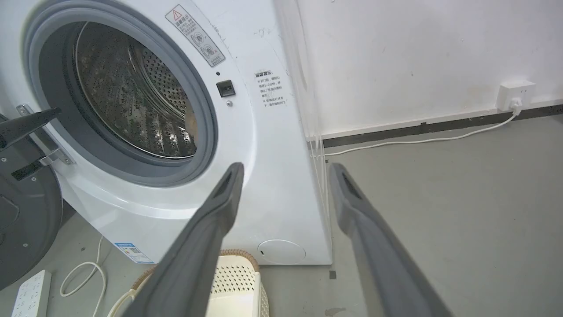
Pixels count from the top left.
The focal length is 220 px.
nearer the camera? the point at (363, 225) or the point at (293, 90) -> The point at (363, 225)
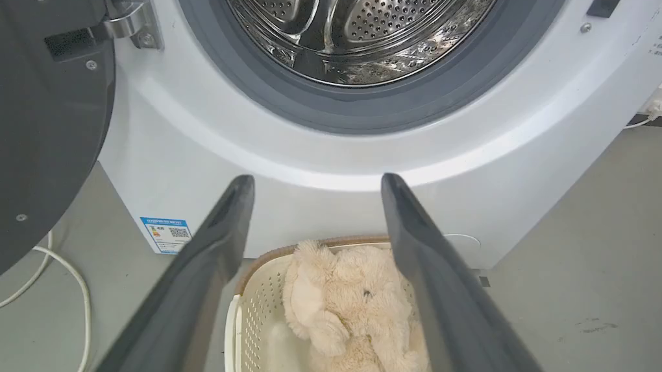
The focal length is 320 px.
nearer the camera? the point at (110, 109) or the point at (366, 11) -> The point at (110, 109)
